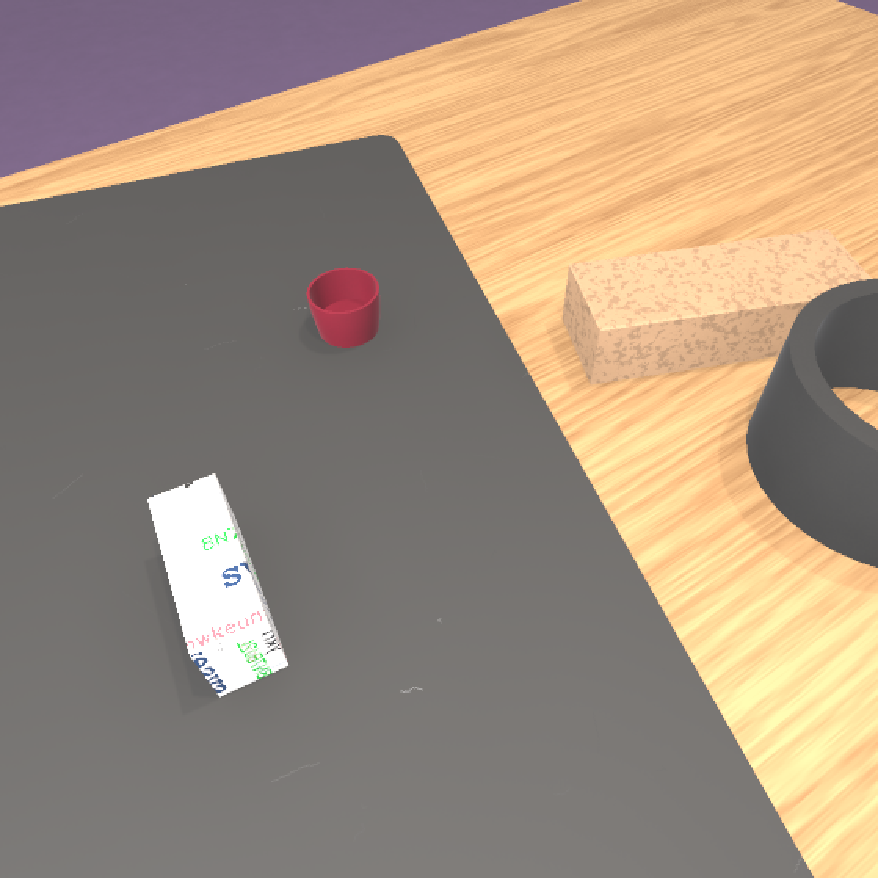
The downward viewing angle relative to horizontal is 50°.
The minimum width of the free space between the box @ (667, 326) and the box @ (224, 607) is 15cm.
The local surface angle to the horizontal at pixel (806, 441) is 90°.
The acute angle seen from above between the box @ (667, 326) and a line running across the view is 10°.
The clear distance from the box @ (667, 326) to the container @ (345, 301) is 8cm.
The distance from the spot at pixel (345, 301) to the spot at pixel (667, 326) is 14cm.
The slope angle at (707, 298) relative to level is 0°.
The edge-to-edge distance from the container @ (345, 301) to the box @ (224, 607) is 9cm.
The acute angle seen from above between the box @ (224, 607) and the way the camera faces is 23°.
